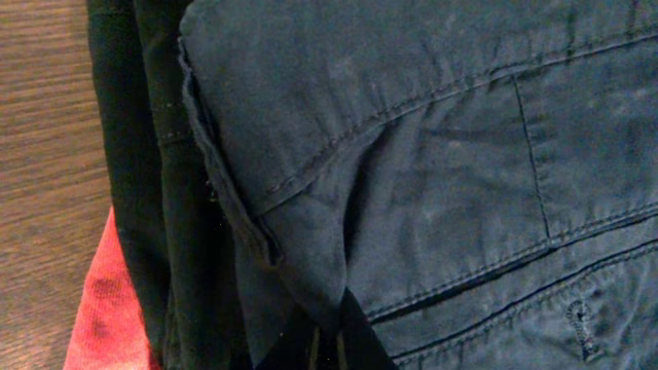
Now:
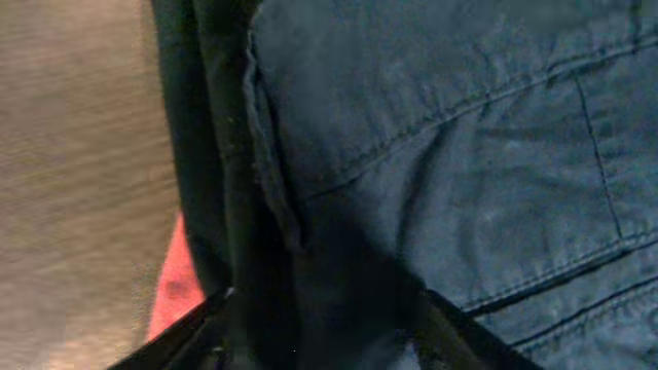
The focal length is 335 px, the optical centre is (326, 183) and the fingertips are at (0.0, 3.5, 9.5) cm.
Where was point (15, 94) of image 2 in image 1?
out of view
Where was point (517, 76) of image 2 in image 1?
[461, 78]
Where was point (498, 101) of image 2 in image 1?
[441, 101]
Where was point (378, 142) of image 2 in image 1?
[327, 141]
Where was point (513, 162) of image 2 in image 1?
[454, 162]
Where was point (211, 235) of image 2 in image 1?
[145, 227]
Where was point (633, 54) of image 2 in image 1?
[567, 65]
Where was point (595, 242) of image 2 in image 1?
[525, 240]
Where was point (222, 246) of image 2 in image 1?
[157, 238]
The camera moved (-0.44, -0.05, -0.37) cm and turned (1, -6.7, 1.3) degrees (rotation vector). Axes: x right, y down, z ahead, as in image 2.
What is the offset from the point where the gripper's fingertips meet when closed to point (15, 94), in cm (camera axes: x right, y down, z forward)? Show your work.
Same point in image 1: out of view, so can't triangulate
Depth ~ 11.4 cm
Right of the camera = (x - centre x) * depth / focal length = (15 - 326) * 11.4 / 335 = -10.6 cm
Down from the camera = (y - centre y) * depth / focal length = (94 - 183) * 11.4 / 335 = -3.0 cm
From the fingertips = (right, down, depth) - fingertips = (-10.6, -3.0, 11.4) - (0.0, 3.5, 9.5) = (-10.6, -6.5, 1.9) cm
Between the fingers? no
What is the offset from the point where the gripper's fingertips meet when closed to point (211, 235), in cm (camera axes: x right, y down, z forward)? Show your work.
Same point in image 1: (145, 227)
Lens distortion: small
Corrected for the turn = (145, 227) rotated by (-1, 6.7, -1.3) degrees = (193, 234)
Disparity in x = 193 - 211 = -18 px
Pixels from centre = 193 - 326 = -133 px
Depth = (focal length * move right - pixels from centre * move ahead) / disparity = (335 * (-0.44) - (-133) * (-0.37)) / (-18) = (-147.4 - 49.21) / (-18) = -196.61 / (-18) = 10.9 cm
Right of the camera = (x - centre x) * depth / focal length = (211 - 326) * 10.9 / 335 = -3.7 cm
Down from the camera = (y - centre y) * depth / focal length = (235 - 183) * 10.9 / 335 = 1.7 cm
From the fingertips = (right, down, depth) - fingertips = (-3.7, 1.7, 10.9) - (0.0, 3.5, 9.5) = (-3.7, -1.8, 1.4) cm
Between the fingers? no
